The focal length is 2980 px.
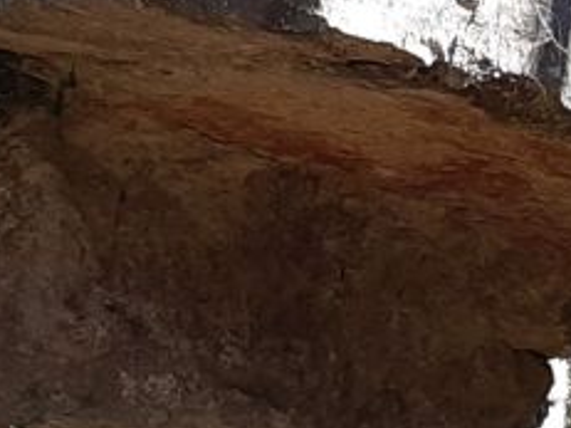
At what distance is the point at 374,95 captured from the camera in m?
9.89

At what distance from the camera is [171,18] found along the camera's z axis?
918cm

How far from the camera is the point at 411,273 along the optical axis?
41.6 feet

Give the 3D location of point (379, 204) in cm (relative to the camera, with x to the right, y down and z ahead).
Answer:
(38, -4, 1211)

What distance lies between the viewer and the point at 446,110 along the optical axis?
1002 centimetres

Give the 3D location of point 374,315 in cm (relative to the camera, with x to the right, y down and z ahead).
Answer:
(37, 43, 1267)

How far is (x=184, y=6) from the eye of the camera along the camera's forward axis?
9130 millimetres

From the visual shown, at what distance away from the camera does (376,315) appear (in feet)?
41.6

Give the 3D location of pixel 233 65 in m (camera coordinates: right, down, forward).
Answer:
(-0.17, -0.49, 9.75)

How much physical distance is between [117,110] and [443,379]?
8.60 ft

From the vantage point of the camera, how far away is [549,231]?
11.7m

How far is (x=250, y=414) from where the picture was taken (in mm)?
12330

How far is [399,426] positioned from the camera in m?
13.0
